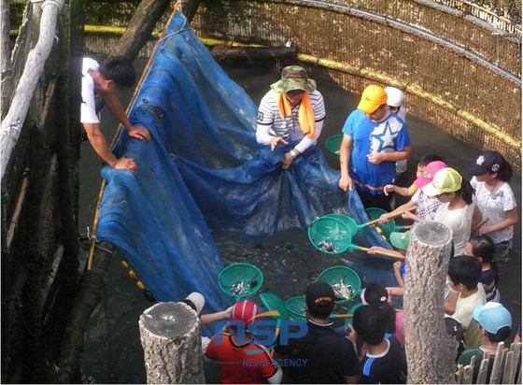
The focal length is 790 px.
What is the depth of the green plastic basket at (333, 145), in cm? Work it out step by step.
Endpoints: (335, 134), (335, 155)
True size ~ 22.4 cm
Apparent size = 155 - 134 = 21 px
Depth = focal length * true size / apparent size = 790 * 22.4 / 21 = 842.7 cm
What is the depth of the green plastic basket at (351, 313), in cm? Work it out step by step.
Endpoints: (362, 301), (344, 324)
True size ~ 21.9 cm
Apparent size = sqrt((362 - 344)**2 + (324 - 301)**2) = 29 px
Depth = focal length * true size / apparent size = 790 * 21.9 / 29 = 596.6 cm
